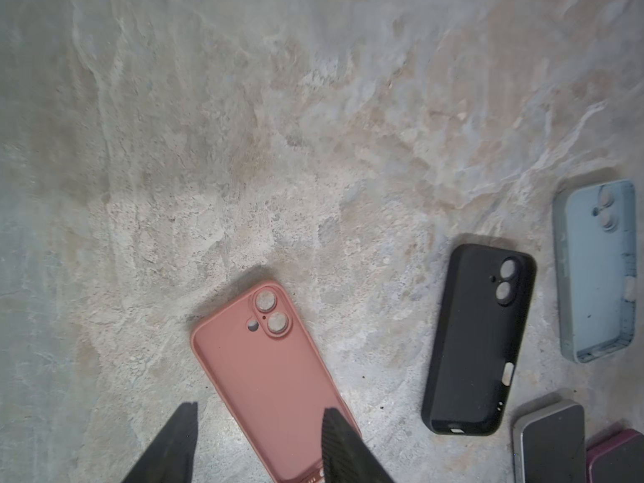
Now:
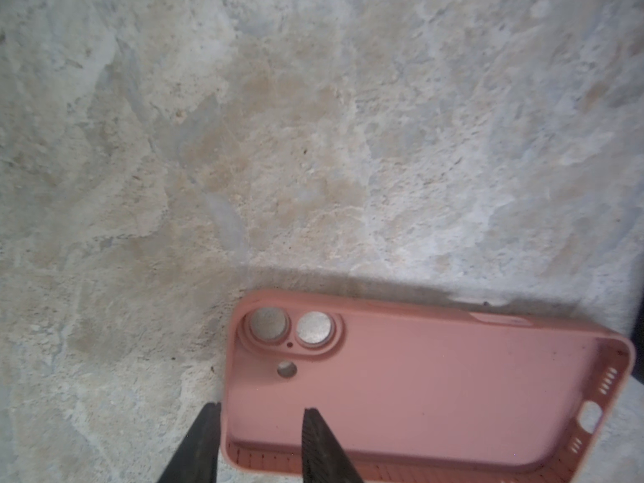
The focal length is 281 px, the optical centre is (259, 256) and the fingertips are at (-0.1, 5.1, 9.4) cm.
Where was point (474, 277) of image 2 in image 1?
[359, 363]
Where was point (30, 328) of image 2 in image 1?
[129, 358]
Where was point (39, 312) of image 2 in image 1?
[139, 349]
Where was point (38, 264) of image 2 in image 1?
[149, 323]
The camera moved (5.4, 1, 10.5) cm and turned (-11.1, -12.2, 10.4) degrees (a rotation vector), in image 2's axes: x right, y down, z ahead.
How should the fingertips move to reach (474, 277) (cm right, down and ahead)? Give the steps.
Match in image 1: (359, 363)
Lens distortion: small
Corrected for the turn = (359, 363) rotated by (11.1, 12.2, -10.4) degrees = (440, 286)
Parallax in x = 440 - 474 = -34 px
Pixels from centre = 440 - 259 = 181 px
Depth = (focal length * move right - pixels from centre * move ahead) / parallax = (281 * 5.4 - 181 * 10.5) / (-34) = (1517.4 - 1900.5) / (-34) = -383.1 / (-34) = 11.3 cm
Right of the camera = (x - centre x) * depth / focal length = (474 - 259) * 11.3 / 281 = 8.6 cm
Down from the camera = (y - centre y) * depth / focal length = (277 - 256) * 11.3 / 281 = 0.8 cm
From the fingertips = (right, down, depth) - fingertips = (8.6, 0.8, 11.3) - (-0.1, 5.1, 9.4) = (8.7, -4.3, 1.9) cm
Would closing now pinch that exact spot? no
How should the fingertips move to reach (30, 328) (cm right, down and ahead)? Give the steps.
Match in image 1: (129, 358)
Lens distortion: small
Corrected for the turn = (129, 358) rotated by (11.1, 12.2, -10.4) degrees = (214, 309)
Parallax in x = 214 - 30 = 184 px
Pixels from centre = 214 - 259 = -45 px
Depth = (focal length * move right - pixels from centre * move ahead) / parallax = (281 * 5.4 - (-45) * 10.5) / 184 = (1517.4 - (-472.5)) / 184 = 1989.9 / 184 = 10.8 cm
Right of the camera ~ -8.8 cm
Down from the camera ~ 2.6 cm
From the fingertips = (right, down, depth) - fingertips = (-8.8, 2.6, 10.8) - (-0.1, 5.1, 9.4) = (-8.7, -2.5, 1.4) cm
Would closing now pinch that exact spot? no
